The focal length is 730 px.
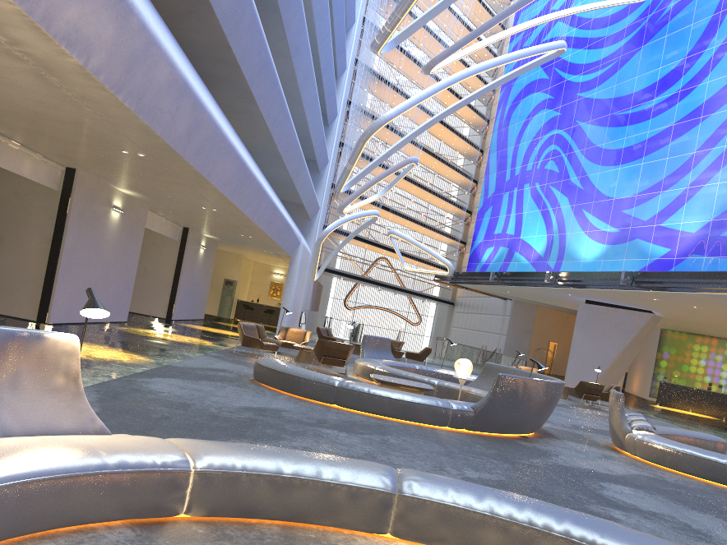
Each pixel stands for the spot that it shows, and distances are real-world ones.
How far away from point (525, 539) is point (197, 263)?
25565 mm

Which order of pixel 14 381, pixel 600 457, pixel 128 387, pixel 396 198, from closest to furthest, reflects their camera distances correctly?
pixel 14 381 < pixel 128 387 < pixel 600 457 < pixel 396 198

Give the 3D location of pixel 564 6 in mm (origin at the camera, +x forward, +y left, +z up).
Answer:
(37363, -10088, 13346)

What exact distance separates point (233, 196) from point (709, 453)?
35.9 ft

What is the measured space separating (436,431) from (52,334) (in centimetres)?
693

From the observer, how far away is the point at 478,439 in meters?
10.5

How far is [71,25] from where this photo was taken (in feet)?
23.1

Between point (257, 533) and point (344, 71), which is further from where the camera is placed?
point (344, 71)

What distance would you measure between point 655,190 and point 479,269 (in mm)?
13707

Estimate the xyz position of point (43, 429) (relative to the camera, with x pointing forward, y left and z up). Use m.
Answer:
(4.28, 1.90, -0.93)

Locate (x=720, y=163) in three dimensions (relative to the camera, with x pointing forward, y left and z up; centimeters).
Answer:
(2482, -1202, 364)

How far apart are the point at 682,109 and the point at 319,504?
87.5ft

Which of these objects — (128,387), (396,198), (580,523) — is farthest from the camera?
(396,198)

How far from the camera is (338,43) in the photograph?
35.0 m

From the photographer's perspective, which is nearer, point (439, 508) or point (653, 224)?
point (439, 508)

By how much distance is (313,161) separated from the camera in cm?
3956

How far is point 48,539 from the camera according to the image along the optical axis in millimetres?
3700

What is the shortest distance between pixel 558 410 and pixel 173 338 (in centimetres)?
1004

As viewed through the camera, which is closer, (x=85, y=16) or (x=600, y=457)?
(x=85, y=16)

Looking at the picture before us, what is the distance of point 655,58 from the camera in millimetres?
29450

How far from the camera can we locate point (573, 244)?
32.1 m

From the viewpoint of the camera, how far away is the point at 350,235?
3595 centimetres

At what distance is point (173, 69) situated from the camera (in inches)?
380
